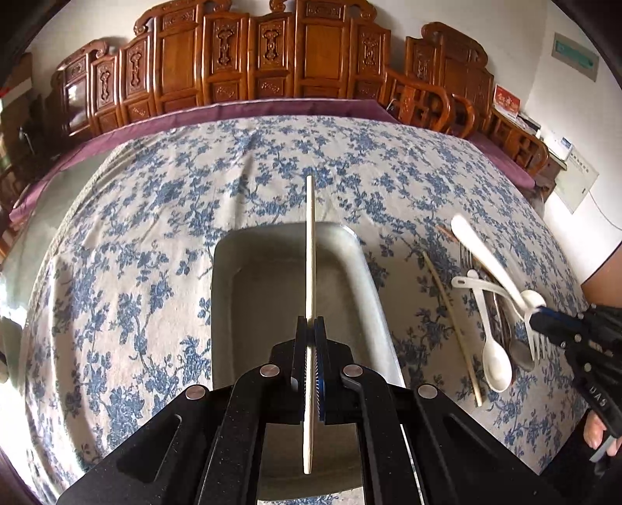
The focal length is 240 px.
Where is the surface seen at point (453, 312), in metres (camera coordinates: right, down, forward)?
(0.160, 0.054, 0.231)

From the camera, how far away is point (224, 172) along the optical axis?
343mm

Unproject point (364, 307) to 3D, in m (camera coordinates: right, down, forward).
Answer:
(0.046, 0.037, 0.197)

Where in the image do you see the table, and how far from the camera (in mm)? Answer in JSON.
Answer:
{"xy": [136, 218], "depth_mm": 275}

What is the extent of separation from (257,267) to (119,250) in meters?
0.198

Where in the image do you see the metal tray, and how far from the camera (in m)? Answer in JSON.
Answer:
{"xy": [224, 280], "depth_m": 0.199}

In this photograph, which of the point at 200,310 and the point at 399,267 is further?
the point at 399,267

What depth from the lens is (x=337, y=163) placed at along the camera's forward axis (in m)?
0.377

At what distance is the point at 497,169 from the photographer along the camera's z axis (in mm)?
509

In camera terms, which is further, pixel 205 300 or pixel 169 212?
pixel 169 212

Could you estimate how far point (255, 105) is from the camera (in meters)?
0.851

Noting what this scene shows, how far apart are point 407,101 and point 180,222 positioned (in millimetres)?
1010

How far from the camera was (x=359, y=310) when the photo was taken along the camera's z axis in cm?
21.9

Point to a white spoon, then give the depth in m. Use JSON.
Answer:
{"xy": [494, 350], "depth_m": 0.195}

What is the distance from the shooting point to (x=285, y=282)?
0.234 meters

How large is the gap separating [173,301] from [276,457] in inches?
6.89

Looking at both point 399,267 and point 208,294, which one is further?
point 399,267

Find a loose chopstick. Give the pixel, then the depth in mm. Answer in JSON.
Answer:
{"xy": [455, 326], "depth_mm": 217}

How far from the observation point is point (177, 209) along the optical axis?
0.944 feet

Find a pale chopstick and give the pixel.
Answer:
[309, 249]

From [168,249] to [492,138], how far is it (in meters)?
1.771

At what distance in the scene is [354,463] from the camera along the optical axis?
141 millimetres
